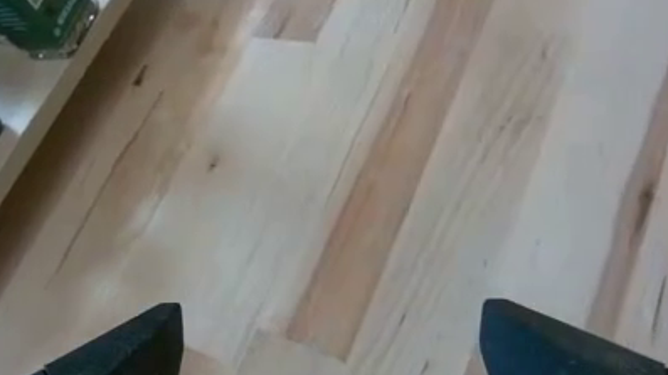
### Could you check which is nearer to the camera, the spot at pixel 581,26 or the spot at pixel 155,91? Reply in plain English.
From the camera's viewpoint, the closer of the spot at pixel 581,26 and the spot at pixel 155,91 is the spot at pixel 581,26.

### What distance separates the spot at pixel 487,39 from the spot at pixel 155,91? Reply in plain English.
The distance of the spot at pixel 487,39 from the spot at pixel 155,91 is about 19.4 cm.

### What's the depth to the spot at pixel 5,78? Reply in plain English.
The distance from the camera to the spot at pixel 5,78 is 31.6 cm.

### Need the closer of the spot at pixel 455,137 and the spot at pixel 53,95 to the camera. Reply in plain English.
Comparing the spot at pixel 455,137 and the spot at pixel 53,95, the smaller distance from the camera belongs to the spot at pixel 455,137.

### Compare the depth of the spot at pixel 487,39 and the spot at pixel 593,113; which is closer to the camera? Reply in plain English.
Of the spot at pixel 487,39 and the spot at pixel 593,113, the shallower in depth is the spot at pixel 593,113.

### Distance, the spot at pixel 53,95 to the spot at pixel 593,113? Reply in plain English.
The spot at pixel 53,95 and the spot at pixel 593,113 are 27.3 cm apart.

